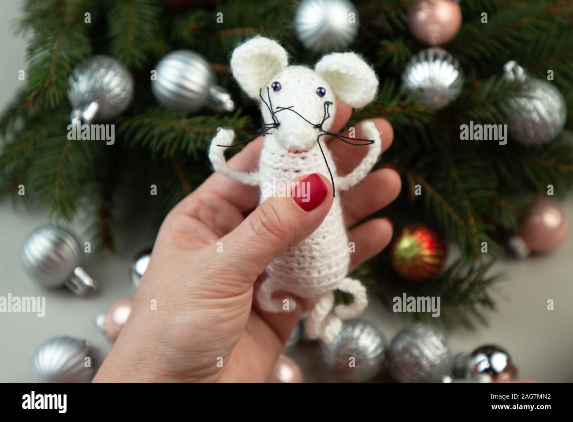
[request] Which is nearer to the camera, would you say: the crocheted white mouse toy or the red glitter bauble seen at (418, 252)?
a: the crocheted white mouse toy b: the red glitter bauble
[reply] a: the crocheted white mouse toy
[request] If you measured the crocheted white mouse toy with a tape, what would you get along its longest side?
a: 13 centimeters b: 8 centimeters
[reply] a: 13 centimeters
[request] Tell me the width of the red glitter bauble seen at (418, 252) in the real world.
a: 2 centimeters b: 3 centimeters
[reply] b: 3 centimeters
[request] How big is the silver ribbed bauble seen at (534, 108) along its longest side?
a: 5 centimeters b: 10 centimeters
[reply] a: 5 centimeters
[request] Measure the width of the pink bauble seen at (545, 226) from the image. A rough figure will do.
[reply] 3 centimeters
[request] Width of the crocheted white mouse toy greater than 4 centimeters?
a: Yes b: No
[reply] a: Yes
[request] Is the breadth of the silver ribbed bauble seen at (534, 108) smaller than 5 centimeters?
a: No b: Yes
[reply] b: Yes
